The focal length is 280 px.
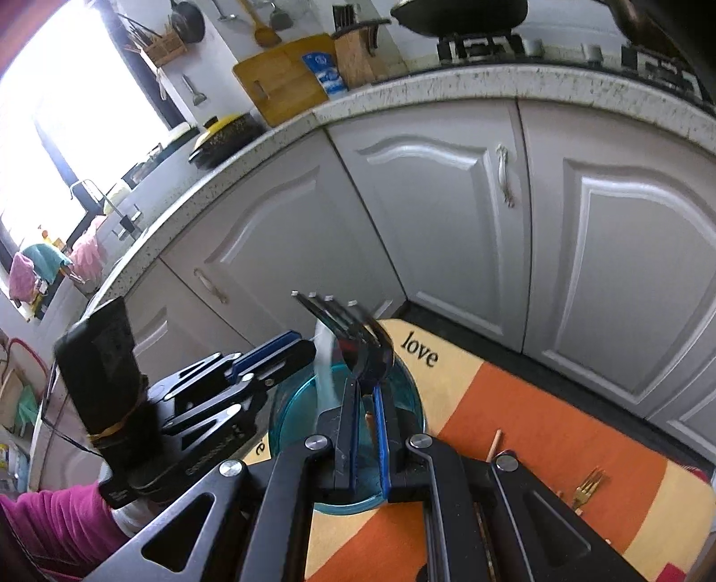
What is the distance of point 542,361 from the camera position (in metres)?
0.639

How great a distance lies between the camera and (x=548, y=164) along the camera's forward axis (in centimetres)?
27.6

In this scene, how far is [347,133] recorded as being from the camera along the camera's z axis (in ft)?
1.672

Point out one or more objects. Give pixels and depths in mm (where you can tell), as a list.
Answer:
- wooden stick (495, 443): 224 mm
- gold fork (586, 486)
- bowl (407, 394): 161 mm
- mat (537, 425): 215 mm
- dark metal fork (354, 331): 132 mm

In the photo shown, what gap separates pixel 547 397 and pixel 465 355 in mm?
108

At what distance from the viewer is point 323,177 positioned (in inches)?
23.78

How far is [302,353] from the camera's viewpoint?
0.589 feet

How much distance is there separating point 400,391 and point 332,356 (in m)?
0.051

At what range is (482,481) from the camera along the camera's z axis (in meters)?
0.064

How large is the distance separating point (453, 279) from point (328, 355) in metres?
0.587

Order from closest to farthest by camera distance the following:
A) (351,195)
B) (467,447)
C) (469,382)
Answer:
(467,447) → (469,382) → (351,195)

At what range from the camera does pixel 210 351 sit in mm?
588

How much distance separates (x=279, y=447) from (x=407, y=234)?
24.31 inches

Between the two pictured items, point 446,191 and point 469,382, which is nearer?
point 469,382

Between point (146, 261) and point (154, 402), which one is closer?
point (154, 402)

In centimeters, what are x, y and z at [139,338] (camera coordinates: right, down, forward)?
(-47.6, 4.6, 45.3)

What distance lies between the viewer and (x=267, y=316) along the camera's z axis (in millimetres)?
661

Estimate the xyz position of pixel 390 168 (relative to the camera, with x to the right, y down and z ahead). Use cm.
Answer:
(6.5, -31.8, 52.7)
